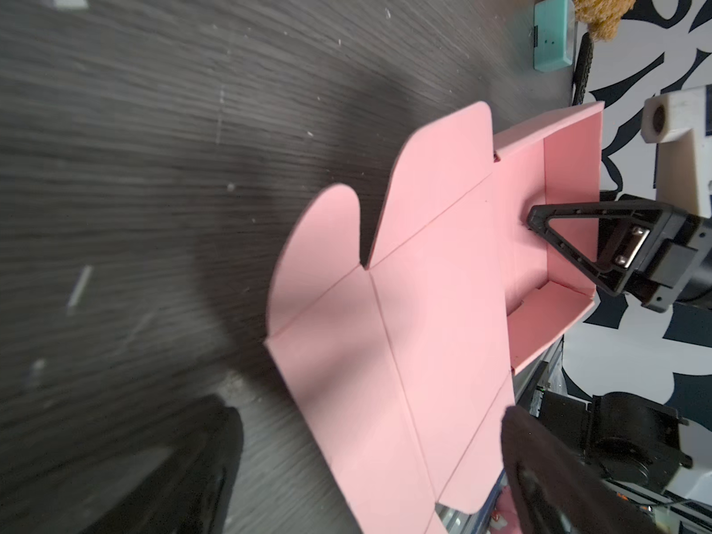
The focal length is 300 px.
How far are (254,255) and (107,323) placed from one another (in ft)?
0.132

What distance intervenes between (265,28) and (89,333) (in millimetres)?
95

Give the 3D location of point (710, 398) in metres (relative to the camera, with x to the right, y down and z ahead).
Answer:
(0.634, 0.220, 0.515)

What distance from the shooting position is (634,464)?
321 millimetres

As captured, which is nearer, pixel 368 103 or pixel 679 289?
pixel 368 103

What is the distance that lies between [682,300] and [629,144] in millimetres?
479

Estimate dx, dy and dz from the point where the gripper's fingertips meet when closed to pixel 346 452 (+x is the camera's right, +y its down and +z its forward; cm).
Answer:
(-0.6, 1.6, 1.6)

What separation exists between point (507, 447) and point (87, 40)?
0.141m

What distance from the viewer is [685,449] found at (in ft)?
1.002

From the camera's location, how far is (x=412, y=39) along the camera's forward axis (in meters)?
0.152

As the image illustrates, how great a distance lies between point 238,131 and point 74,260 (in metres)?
0.052

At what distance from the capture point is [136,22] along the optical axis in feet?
0.235

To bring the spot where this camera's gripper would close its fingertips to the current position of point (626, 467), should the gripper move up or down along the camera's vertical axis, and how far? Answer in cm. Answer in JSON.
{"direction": "down", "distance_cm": 16.0}

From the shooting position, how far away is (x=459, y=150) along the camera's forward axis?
0.412 ft

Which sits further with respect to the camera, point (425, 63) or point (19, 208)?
point (425, 63)

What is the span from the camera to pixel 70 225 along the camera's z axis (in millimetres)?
68

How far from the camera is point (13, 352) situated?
0.213ft

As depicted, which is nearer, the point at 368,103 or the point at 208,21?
the point at 208,21

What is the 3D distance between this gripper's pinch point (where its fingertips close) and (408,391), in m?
0.040

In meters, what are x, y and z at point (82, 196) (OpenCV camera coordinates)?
(-0.061, -0.015, 0.069)

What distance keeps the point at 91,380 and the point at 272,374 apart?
0.050 m

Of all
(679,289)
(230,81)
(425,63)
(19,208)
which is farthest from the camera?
(679,289)

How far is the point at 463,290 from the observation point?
147 mm

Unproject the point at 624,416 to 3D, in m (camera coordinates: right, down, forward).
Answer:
(0.314, 0.163, 0.342)

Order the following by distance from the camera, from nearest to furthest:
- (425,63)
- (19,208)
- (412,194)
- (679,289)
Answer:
(19,208) → (412,194) → (425,63) → (679,289)

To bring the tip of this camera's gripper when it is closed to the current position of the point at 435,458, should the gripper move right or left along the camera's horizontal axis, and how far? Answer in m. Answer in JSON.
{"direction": "right", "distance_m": 0.038}

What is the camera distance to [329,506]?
14.1 centimetres
